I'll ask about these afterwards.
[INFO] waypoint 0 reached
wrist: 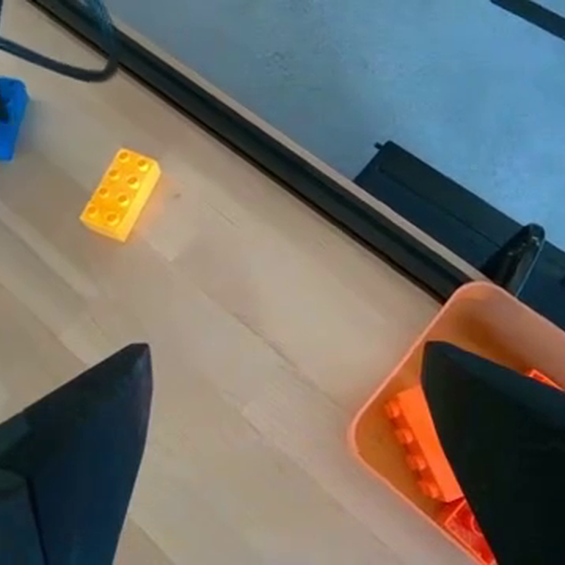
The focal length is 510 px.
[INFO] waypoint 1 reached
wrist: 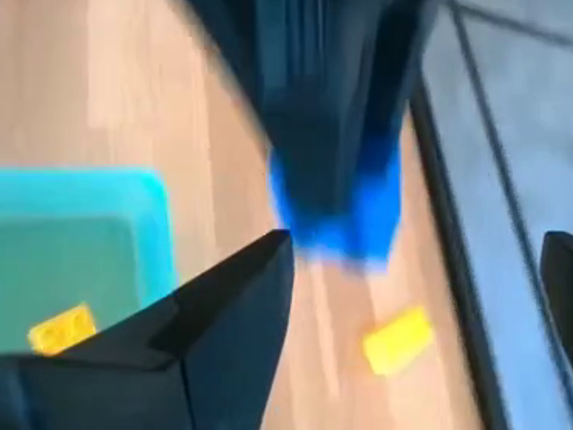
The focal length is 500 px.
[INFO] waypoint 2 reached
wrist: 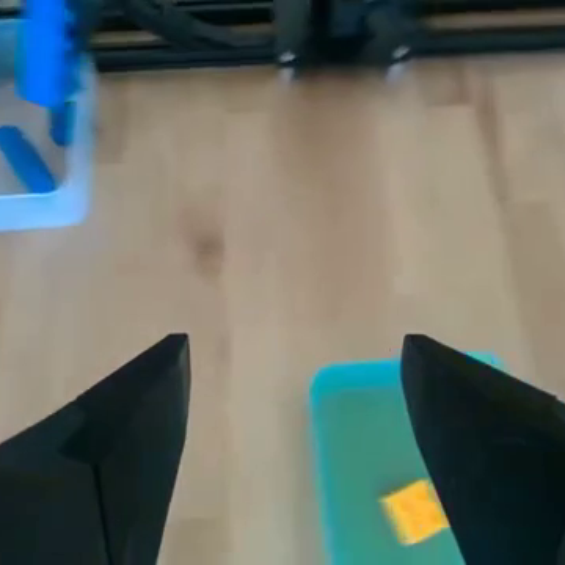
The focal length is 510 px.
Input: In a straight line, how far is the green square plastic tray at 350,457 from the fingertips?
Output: 29.8 centimeters, roughly.
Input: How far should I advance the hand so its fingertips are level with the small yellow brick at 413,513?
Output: About 16.6 centimeters.
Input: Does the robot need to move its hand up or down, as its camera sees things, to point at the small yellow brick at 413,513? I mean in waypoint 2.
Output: Go down.
